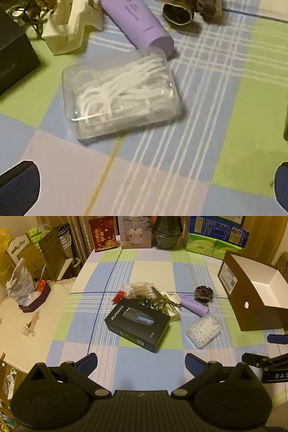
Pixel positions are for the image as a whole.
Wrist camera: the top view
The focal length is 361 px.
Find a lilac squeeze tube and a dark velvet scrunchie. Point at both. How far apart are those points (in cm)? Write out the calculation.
Lilac squeeze tube: pixel (137, 23), depth ≈ 30.8 cm
Dark velvet scrunchie: pixel (190, 1), depth ≈ 30.8 cm
Gap across the image ≈ 5.0 cm
Depth gap = 30.8 - 30.8 = 0.0 cm
Straight-line distance = sqrt(gap across the image^2 + depth gap^2) = sqrt(5.0^2 + 0.0^2) = 5.0 cm
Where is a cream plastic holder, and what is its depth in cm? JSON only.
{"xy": [67, 20], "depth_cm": 31.9}
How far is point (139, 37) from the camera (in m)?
0.30
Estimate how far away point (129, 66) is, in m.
0.28
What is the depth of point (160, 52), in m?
0.28
